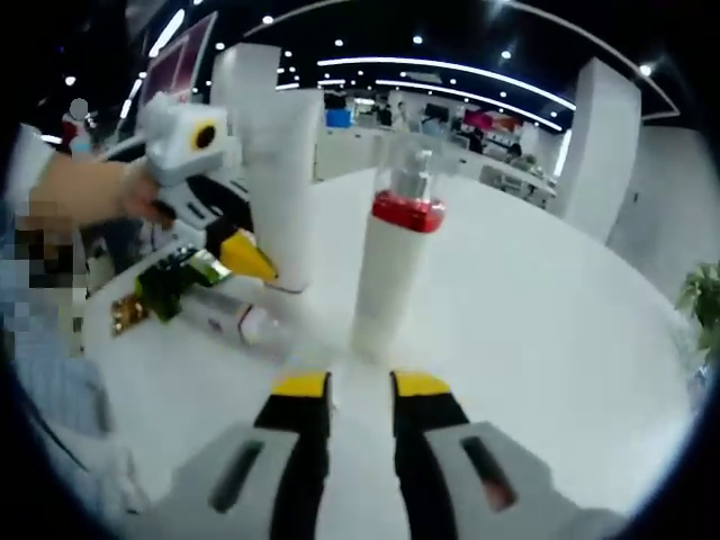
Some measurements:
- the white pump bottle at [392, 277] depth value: 0.14 metres
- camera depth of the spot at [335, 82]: 4.30 metres
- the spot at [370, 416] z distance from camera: 0.15 metres
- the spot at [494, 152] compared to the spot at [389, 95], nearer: the spot at [494, 152]
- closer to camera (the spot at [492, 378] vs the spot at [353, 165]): the spot at [492, 378]
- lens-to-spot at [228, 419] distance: 0.13 metres
